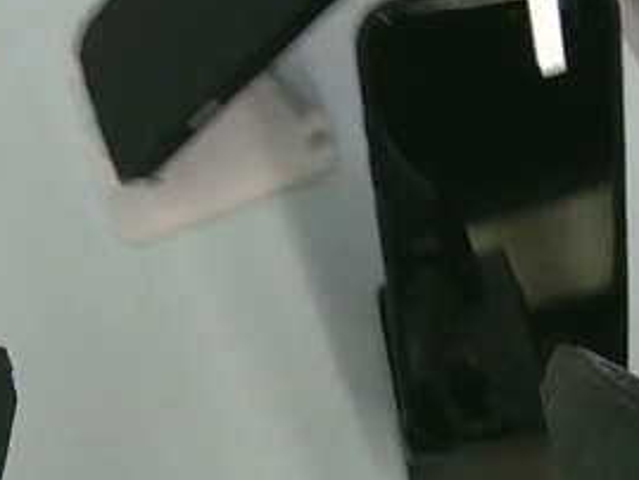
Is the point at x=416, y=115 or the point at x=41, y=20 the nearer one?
point at x=416, y=115
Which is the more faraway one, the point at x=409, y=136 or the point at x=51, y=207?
point at x=51, y=207
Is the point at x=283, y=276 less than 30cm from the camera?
No
